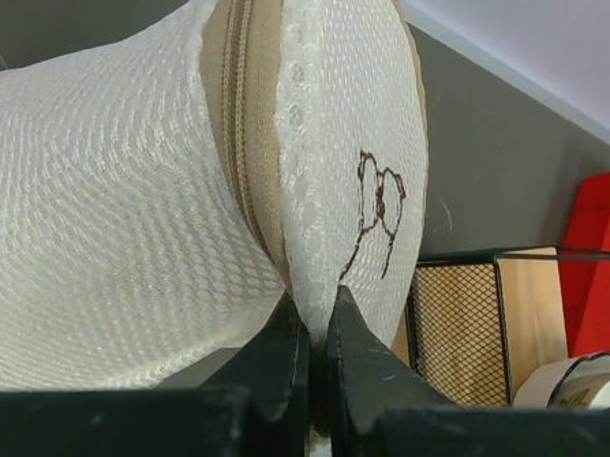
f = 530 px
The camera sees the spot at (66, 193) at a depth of 6.0 inches.
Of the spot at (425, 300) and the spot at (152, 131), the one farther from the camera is the spot at (425, 300).
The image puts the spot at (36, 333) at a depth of 6.9 inches.
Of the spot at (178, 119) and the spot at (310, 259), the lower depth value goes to the spot at (310, 259).
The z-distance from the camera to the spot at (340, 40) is 5.4 inches.
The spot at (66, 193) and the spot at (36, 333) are 2.1 inches apart.
